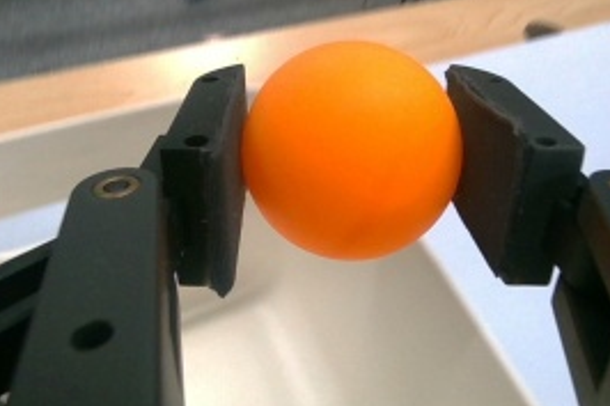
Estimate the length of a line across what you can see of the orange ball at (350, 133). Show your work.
Physical size: about 4.5 cm
Opposite edges: (350, 42), (350, 258)
Apparent size = 258 - 42 = 216 px
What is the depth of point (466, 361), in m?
0.136
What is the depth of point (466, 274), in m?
0.303
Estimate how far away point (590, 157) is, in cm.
37.9
